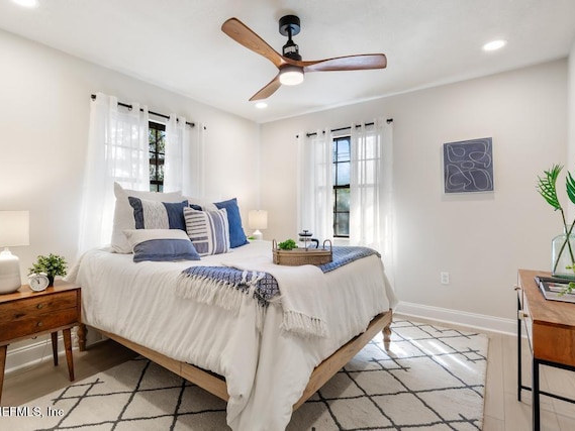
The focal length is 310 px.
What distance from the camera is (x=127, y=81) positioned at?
10.1ft

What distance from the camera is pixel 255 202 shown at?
476 centimetres

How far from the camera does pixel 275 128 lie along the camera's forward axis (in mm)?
4676

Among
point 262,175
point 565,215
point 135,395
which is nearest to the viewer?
point 135,395

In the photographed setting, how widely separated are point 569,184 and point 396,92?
238 centimetres

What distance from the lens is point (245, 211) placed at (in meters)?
4.58

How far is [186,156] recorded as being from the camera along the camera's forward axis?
3573 millimetres

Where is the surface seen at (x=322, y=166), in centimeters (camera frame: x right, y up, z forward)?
(47, 66, 416)

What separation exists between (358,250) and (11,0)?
294cm

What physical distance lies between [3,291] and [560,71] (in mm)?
4723

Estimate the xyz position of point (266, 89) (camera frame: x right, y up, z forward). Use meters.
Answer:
(-0.19, 1.09, 2.67)

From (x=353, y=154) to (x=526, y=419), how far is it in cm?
285

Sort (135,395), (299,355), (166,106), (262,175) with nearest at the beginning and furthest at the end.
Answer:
(299,355) → (135,395) → (166,106) → (262,175)

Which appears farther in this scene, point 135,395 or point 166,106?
point 166,106

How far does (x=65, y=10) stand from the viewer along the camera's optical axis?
2.08 metres

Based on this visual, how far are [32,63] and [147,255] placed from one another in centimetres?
186

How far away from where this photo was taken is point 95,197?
2708 mm

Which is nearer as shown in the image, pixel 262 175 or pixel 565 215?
pixel 565 215

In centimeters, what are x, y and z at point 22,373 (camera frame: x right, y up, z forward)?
(-196, -117, 221)

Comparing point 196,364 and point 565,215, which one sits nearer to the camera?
point 196,364

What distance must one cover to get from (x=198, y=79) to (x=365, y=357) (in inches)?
122

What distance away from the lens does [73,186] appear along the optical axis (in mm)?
2638

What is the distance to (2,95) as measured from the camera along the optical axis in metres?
2.23
